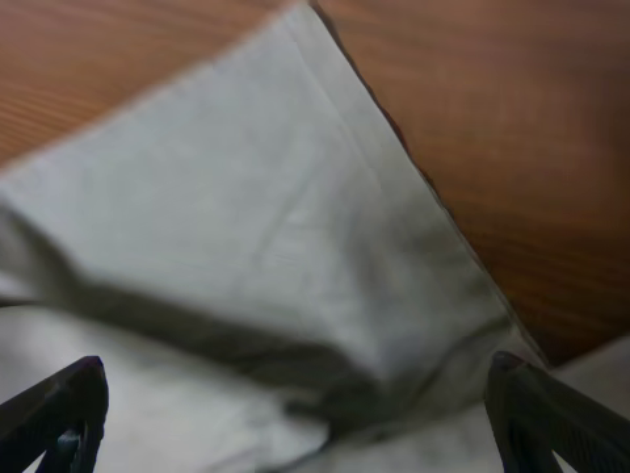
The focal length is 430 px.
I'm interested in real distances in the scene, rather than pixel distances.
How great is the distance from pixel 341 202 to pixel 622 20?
0.152 meters

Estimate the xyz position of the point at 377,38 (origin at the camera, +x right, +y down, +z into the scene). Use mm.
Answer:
(33, -105, 228)

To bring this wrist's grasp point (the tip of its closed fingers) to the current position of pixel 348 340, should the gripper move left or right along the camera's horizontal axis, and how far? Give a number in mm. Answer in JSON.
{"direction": "right", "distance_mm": 20}

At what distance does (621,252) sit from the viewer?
17.7 cm

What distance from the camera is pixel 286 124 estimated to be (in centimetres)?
22.8

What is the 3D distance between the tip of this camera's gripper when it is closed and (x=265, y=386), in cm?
10.9

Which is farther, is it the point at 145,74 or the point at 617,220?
the point at 145,74

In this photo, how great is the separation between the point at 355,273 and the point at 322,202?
0.039 meters

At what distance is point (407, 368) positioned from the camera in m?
0.184

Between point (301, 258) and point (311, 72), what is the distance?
4.06 inches

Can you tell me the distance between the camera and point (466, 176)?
19.9 cm

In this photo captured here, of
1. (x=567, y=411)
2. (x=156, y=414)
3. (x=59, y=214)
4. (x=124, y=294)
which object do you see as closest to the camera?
(x=567, y=411)

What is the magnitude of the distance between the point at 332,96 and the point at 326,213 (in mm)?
65

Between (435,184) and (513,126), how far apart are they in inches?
1.74

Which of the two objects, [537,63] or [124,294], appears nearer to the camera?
[537,63]

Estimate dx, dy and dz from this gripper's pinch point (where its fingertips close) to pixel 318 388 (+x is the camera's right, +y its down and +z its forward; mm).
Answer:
(6, 33, 96)

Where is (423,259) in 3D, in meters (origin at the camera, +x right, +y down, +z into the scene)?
(0.048, 0.010, 0.194)

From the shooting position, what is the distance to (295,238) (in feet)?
0.690

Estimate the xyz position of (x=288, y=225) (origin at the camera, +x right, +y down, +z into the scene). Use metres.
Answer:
(-0.014, -0.006, 0.213)

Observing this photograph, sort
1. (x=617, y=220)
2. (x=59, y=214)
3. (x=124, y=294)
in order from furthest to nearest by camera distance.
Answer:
(x=59, y=214) > (x=124, y=294) > (x=617, y=220)

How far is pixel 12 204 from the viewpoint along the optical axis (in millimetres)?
260

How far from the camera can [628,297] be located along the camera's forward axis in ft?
0.567

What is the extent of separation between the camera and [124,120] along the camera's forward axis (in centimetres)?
25.5

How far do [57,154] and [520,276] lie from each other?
0.272 metres

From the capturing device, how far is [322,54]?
234 millimetres

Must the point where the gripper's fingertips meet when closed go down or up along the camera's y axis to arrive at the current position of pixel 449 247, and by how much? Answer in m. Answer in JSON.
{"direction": "up", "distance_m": 0.030}

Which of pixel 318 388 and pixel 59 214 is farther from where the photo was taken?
pixel 59 214
